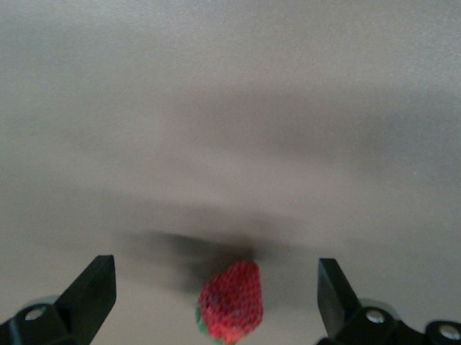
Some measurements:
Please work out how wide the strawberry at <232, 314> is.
About 0.034 metres across.
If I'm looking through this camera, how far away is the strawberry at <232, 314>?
It's roughly 0.153 metres from the lens.
